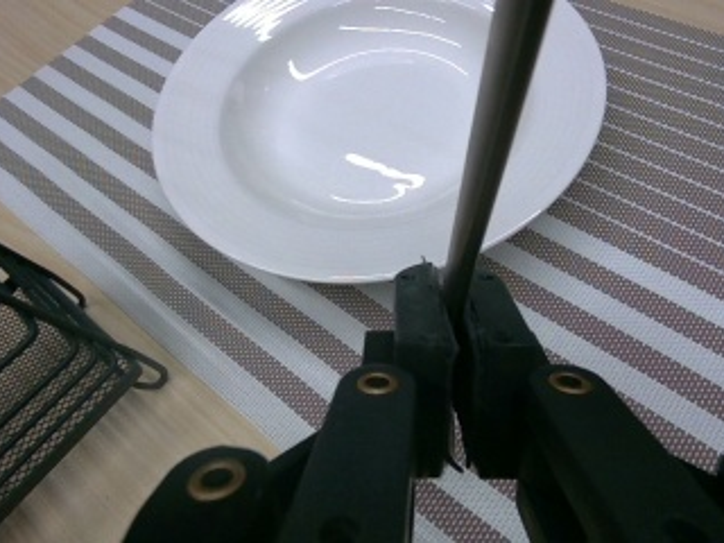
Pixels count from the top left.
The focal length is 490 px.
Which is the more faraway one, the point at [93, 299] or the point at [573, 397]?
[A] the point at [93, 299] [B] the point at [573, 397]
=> A
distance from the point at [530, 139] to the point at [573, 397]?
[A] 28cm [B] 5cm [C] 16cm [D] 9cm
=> C
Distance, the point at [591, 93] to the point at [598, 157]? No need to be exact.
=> 4cm
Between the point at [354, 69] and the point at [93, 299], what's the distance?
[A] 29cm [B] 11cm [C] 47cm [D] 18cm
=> D
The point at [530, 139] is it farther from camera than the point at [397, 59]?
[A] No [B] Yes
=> A
